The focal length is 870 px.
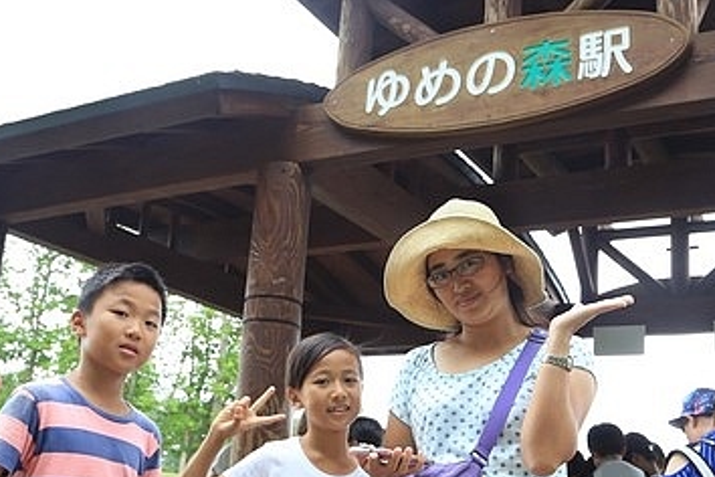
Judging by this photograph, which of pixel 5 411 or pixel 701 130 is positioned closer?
pixel 5 411

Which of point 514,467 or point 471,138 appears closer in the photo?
point 514,467

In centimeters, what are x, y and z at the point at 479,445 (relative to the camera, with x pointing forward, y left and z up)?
(187, -27, -45)

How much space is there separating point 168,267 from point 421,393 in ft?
17.1

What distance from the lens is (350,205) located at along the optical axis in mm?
5286

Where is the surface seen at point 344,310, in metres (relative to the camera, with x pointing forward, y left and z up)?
(8.40, 0.12, -0.69)

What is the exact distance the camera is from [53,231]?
6410 mm

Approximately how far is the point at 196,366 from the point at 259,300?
69.7 feet

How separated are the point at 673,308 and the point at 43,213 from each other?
4828 mm

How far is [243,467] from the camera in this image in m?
2.52

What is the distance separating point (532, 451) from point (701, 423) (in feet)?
8.02

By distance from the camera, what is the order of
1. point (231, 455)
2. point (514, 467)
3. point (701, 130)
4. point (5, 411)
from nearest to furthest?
point (514, 467), point (5, 411), point (231, 455), point (701, 130)

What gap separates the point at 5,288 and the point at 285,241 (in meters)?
23.4

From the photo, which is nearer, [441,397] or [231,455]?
[441,397]

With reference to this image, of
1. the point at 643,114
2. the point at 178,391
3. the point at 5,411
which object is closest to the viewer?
the point at 5,411

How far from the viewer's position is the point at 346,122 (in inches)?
180

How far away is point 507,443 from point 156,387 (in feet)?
79.0

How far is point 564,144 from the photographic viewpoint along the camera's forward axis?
627 centimetres

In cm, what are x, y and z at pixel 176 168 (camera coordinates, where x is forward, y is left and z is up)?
(520, 103, 39)

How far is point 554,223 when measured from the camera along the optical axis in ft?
18.6

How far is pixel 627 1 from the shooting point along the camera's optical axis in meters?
5.93

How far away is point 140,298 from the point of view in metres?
2.42

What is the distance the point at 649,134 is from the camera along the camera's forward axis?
592cm
